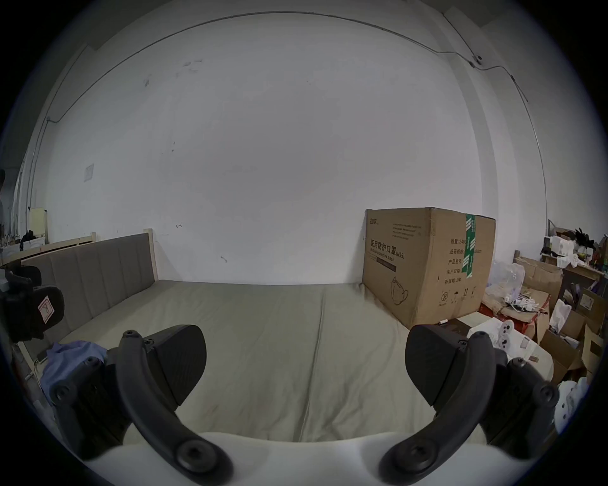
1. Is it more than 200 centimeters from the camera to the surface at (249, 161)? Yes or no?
no
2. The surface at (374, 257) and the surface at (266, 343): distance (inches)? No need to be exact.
30 inches
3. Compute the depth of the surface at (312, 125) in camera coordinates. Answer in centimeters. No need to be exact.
101 centimeters
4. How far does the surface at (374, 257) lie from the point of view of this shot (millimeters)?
1015 millimeters
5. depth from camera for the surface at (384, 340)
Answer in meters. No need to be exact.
0.55 meters
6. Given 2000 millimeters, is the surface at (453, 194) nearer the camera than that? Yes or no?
yes
